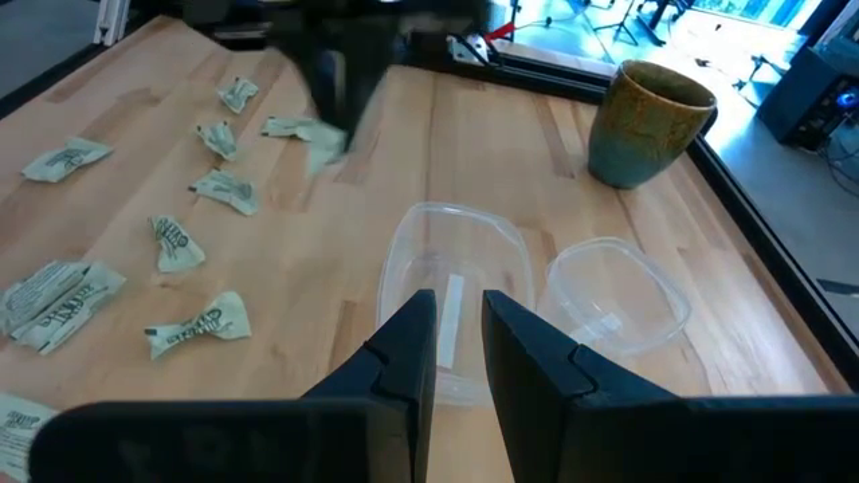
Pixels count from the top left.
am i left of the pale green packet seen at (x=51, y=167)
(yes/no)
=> No.
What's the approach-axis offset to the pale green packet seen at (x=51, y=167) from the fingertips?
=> 240mm.
